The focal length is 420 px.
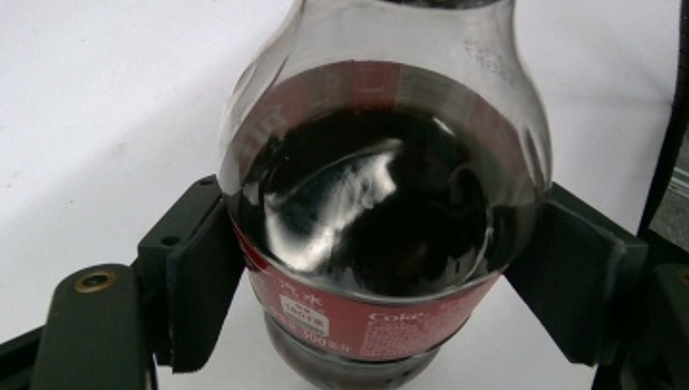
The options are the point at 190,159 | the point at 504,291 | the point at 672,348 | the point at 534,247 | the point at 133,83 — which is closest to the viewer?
the point at 672,348

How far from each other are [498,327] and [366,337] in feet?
0.450

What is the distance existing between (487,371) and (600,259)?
0.417 ft

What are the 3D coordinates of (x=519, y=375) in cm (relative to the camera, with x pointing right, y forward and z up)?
(7.8, 18.4, -8.0)

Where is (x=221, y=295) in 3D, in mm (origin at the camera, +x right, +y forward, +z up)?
(-27, 90, -22)

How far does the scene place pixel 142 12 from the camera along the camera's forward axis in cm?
32.6

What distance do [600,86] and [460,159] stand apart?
283 millimetres

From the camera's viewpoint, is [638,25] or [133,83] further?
[638,25]

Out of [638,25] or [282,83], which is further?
[638,25]

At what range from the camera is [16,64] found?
0.946ft

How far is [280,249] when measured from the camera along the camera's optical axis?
0.246 ft

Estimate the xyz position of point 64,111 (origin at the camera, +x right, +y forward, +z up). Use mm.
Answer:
(-181, 264, 54)

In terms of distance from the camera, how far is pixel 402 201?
2.77 inches

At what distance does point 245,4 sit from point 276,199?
12.32 inches

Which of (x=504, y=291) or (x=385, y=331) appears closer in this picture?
(x=385, y=331)

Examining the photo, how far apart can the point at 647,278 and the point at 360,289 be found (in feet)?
0.166

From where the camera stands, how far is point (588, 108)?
0.281m

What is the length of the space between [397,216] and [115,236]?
0.196m

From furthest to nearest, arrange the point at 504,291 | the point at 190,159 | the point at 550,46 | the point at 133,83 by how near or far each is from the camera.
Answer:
the point at 550,46, the point at 133,83, the point at 190,159, the point at 504,291

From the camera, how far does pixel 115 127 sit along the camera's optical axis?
259mm

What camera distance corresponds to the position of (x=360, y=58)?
6.7cm

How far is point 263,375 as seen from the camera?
0.596 ft

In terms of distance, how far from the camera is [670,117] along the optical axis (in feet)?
0.911
